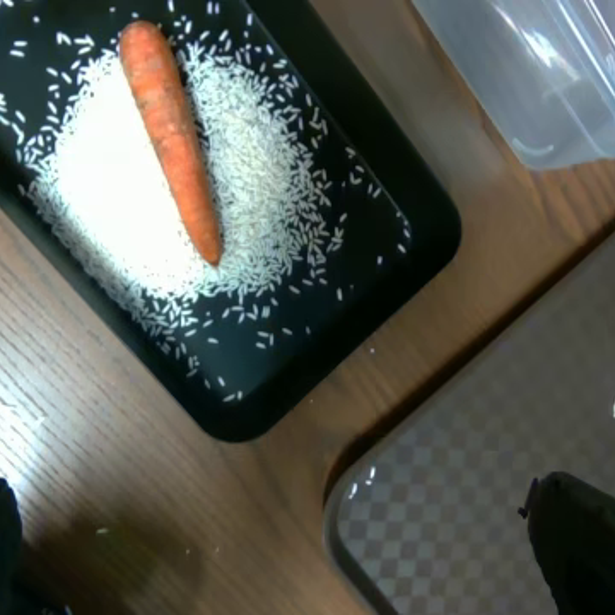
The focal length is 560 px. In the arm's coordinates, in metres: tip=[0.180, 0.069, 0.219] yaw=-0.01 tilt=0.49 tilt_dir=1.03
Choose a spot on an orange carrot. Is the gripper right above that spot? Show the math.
Orange carrot: at (151, 69)
Spot straight below the gripper: (165, 353)
Gap right in the picture ≈ -0.010 m
Gap up in the picture ≈ 0.148 m
Picture right, in the arm's axes = (cos(yaw), sin(yaw)) = (cos(-0.01), sin(-0.01)) = (1.000, -0.010)
Picture up, in the arm's axes = (-sin(yaw), cos(yaw)) = (0.010, 1.000)
Move = gap right · picture right + gap up · picture up = -0.010 · (1.000, -0.010) + 0.148 · (0.010, 1.000) = (-0.009, 0.148) m
New position = tip + move = (0.180, 0.069) + (-0.009, 0.148) = (0.171, 0.217) m
Length of the move = √((-0.009)² + 0.148²) = 0.148 m
Lined up (within 0.02 m)? 0.148 ≥ 0.02, so no
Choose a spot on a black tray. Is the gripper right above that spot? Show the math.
Black tray: at (405, 216)
Spot straight below the gripper: (165, 353)
Gap right in the picture ≈ 0.145 m
Gap up in the picture ≈ 0.082 m
Picture right, in the arm's axes = (cos(yaw), sin(yaw)) = (cos(-0.01), sin(-0.01)) = (1.000, -0.010)
Picture up, in the arm's axes = (-sin(yaw), cos(yaw)) = (0.010, 1.000)
Move = gap right · picture right + gap up · picture up = 0.145 · (1.000, -0.010) + 0.082 · (0.010, 1.000) = (0.146, 0.081) m
New position = tip + move = (0.180, 0.069) + (0.146, 0.081) = (0.326, 0.150) m
Length of the move = √(0.146² + 0.081²) = 0.167 m
Lined up (within 0.02 m)? 0.167 ≥ 0.02, so no
